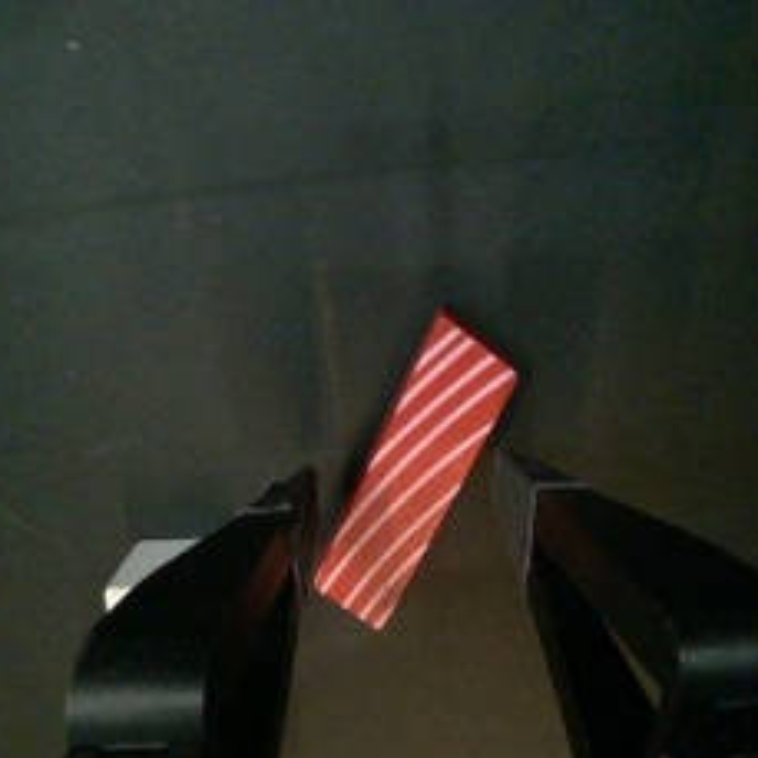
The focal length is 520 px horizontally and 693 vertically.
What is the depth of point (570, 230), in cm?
12.6
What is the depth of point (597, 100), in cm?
11.7
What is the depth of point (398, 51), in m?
0.118
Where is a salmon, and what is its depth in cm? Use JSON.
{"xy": [418, 468], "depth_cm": 13.8}
